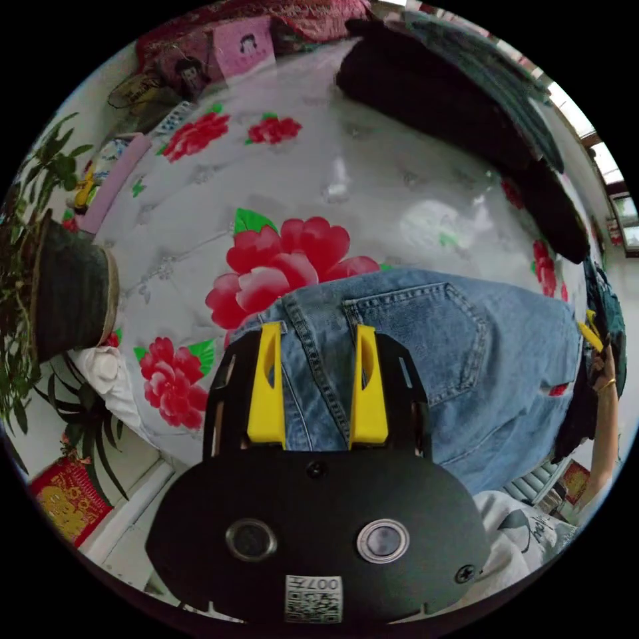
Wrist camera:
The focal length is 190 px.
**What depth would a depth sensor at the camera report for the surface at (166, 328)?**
8 in

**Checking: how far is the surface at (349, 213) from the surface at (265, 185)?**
4 in

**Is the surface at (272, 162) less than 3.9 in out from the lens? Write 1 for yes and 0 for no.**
0

